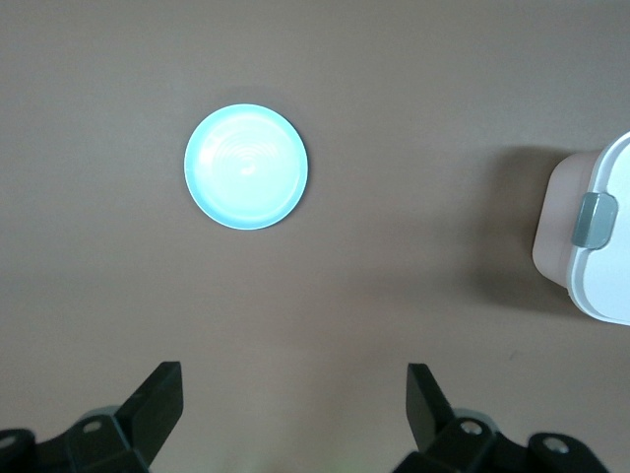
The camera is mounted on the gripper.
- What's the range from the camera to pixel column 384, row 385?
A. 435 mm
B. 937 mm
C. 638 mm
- C. 638 mm
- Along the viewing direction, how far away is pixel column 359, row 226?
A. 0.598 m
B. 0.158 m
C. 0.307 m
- A. 0.598 m
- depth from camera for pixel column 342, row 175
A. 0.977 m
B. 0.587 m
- B. 0.587 m
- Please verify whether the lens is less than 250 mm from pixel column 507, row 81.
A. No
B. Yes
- A. No
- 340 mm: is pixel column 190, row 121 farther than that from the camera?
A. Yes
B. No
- A. Yes
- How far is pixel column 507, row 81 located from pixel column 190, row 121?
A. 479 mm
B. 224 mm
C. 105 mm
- A. 479 mm
